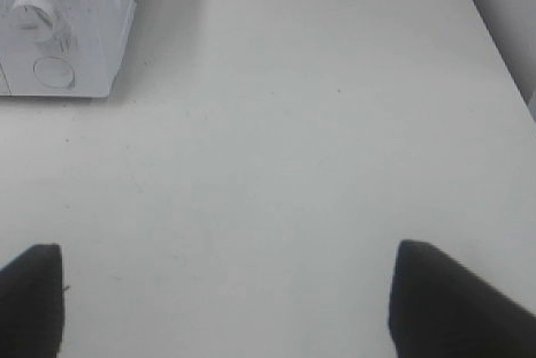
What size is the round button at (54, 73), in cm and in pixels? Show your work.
Real size ≈ 3.5 cm
Opposite edges: (35, 73), (74, 73)
Size in pixels = 74 − 35 = 39 px
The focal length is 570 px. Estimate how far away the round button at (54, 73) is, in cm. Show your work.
Distance from the camera = focal length × real size / size in pixels = 570 × 3.5 / 39 = 51.2 cm
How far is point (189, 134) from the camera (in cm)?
53.2
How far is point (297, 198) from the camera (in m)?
0.477
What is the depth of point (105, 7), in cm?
51.0
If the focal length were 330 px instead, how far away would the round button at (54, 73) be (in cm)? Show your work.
Distance from the camera = focal length × real size / size in pixels = 330 × 3.5 / 39 = 29.6 cm
